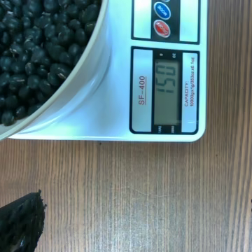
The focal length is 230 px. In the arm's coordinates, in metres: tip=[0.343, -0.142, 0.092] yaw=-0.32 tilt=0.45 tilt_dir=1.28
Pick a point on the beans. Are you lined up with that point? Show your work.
Beans: at (0, 49)
Going straight down, the gripper lands at: (154, 164)
Gap right in the picture ≈ -0.098 m
Gap up in the picture ≈ 0.080 m
Picture right, in the arm's axes = (cos(yaw), sin(yaw)) = (cos(-0.32), sin(-0.32)) = (0.949, -0.315)
Picture up, in the arm's axes = (-sin(yaw), cos(yaw)) = (0.315, 0.949)
Move = gap right × picture right + gap up × picture up = -0.098 × (0.949, -0.315) + 0.080 × (0.315, 0.949) = (-0.068, 0.107) m
New position = tip + move = (0.343, -0.142) + (-0.068, 0.107) = (0.275, -0.035) m
Length of the move = √((-0.068)² + 0.107²) = 0.127 m
Lined up (within 0.02 m)? 0.127 ≥ 0.02, so no
